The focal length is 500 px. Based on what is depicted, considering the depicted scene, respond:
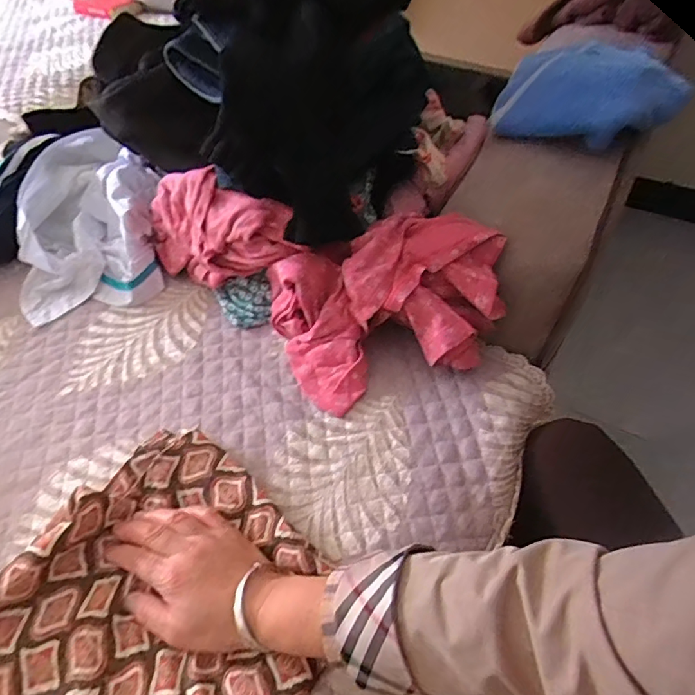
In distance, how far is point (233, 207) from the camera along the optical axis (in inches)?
21.62

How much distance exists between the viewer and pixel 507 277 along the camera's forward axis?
1.886 ft

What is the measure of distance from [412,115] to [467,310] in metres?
0.284

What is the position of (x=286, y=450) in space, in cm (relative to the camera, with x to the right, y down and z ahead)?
(-6.1, 10.4, 51.1)

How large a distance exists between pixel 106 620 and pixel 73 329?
363mm

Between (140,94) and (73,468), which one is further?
(140,94)

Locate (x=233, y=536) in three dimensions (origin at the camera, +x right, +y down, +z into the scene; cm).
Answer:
(-9.9, 16.4, 43.8)

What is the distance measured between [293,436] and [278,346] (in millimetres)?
128

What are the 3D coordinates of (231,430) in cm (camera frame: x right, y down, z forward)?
(-12.0, 8.6, 52.7)

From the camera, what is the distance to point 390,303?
1.745 ft

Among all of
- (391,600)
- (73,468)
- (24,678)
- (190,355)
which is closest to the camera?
(391,600)

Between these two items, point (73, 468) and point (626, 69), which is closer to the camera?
point (73, 468)

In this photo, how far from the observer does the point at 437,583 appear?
13.12 inches

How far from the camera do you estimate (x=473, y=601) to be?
0.312 metres

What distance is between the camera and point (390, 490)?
18.94 inches

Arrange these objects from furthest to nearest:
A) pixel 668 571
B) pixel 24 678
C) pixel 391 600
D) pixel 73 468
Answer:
1. pixel 73 468
2. pixel 24 678
3. pixel 391 600
4. pixel 668 571

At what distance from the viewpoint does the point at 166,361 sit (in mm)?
593

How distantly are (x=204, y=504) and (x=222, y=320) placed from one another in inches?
9.67

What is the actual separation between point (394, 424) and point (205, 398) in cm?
20.7

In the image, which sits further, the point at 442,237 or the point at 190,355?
the point at 190,355

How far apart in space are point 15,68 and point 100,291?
0.902m

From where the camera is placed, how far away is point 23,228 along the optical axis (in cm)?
65.2

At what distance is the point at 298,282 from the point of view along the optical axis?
0.541 m
